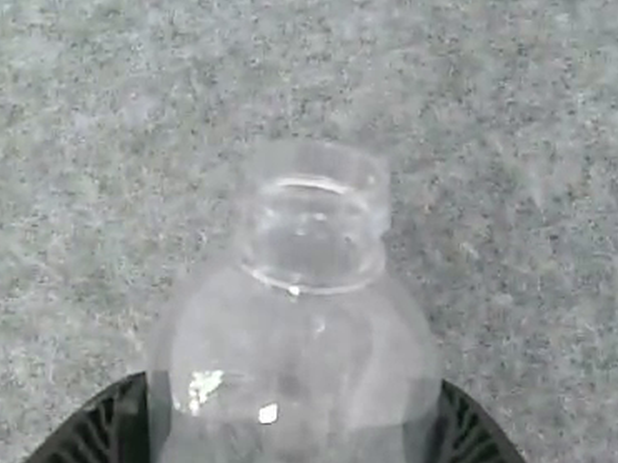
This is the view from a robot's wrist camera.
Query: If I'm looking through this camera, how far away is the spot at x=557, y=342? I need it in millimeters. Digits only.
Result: 220
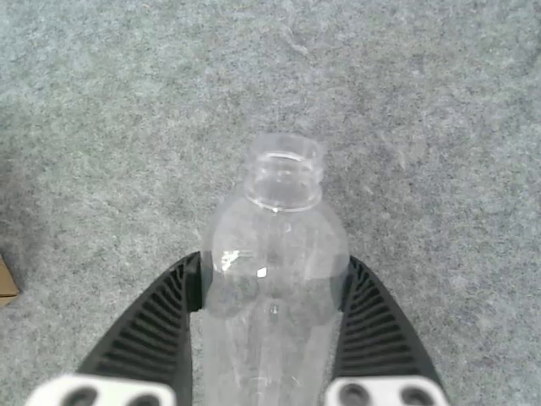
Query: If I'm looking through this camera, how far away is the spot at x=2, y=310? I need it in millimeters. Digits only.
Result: 220
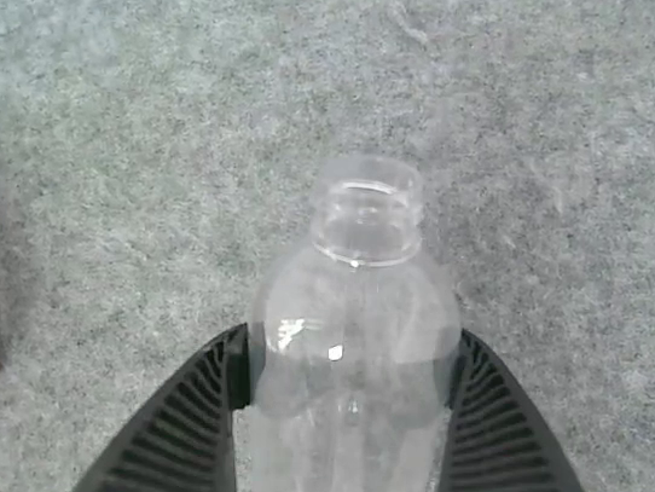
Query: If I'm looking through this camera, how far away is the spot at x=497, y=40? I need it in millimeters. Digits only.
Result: 247
